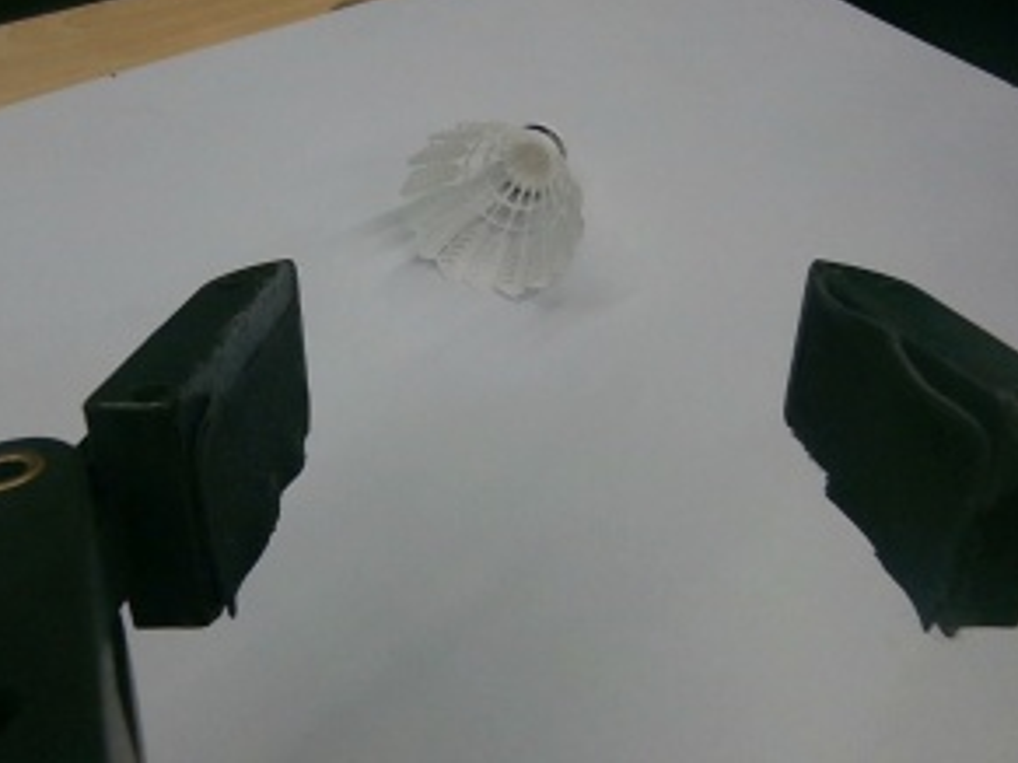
What would you say the width of the white shuttlecock is, in mm? -> 63 millimeters
How far back from the lens is the white shuttlecock, in mm? -> 288 millimeters
